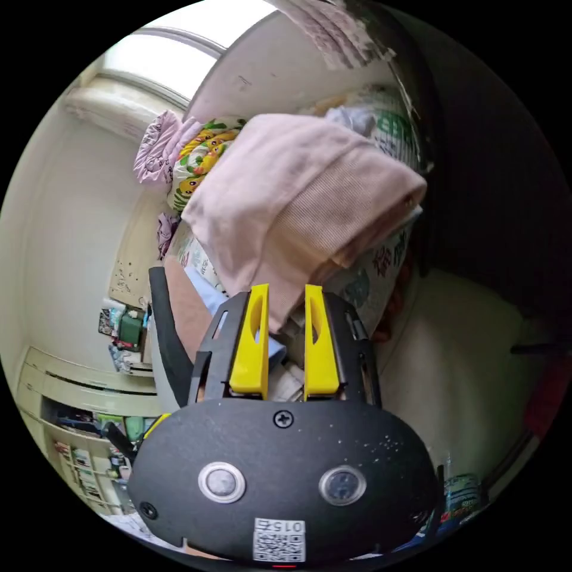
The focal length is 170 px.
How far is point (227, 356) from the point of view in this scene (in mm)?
70

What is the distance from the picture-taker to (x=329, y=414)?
0.04 metres

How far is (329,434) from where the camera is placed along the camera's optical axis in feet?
0.13

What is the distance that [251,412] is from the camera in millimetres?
46

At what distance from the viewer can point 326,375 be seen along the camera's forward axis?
0.06 m

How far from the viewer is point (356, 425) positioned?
0.135ft

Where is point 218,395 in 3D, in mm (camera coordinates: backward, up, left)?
(-55, -42, 27)

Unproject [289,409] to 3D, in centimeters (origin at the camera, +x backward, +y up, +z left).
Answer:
(-4.7, -3.9, -0.1)

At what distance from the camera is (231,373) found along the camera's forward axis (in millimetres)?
65

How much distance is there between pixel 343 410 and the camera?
0.05 m

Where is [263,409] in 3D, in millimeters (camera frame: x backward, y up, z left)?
(-47, -39, 8)

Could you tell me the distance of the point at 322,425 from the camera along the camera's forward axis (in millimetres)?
42
